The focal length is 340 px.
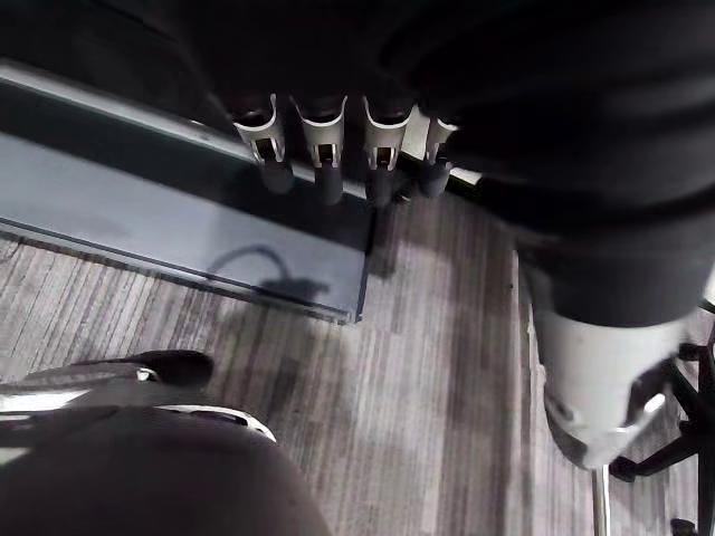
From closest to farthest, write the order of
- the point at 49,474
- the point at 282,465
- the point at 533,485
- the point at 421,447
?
the point at 49,474, the point at 282,465, the point at 421,447, the point at 533,485

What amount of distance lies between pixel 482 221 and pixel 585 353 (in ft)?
2.765

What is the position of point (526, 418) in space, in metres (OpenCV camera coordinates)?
(0.360, 0.317, 0.777)

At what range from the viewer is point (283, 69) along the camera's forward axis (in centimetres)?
7.4

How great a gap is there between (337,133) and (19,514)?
162mm

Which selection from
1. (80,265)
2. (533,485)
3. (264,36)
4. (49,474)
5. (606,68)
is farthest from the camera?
(533,485)

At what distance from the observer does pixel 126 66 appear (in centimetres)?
46.9

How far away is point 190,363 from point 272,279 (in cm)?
20.9

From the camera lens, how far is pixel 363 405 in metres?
0.638

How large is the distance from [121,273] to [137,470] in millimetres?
522

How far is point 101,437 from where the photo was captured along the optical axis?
0.136 m

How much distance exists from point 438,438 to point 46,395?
63.2 cm

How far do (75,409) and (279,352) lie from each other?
43.4 centimetres

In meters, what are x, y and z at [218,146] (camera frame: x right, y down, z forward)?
(-0.215, -0.189, 0.490)

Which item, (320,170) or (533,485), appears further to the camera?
(533,485)

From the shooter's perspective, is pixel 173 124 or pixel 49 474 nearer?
pixel 49 474

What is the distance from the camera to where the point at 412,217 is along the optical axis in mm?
792

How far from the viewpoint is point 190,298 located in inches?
22.32

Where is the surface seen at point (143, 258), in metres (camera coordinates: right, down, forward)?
(-0.281, -0.025, 0.427)

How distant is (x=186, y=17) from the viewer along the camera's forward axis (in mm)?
65

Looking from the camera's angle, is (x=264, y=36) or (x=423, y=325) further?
(x=423, y=325)

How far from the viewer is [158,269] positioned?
435mm

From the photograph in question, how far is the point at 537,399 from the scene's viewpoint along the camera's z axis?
0.802 meters
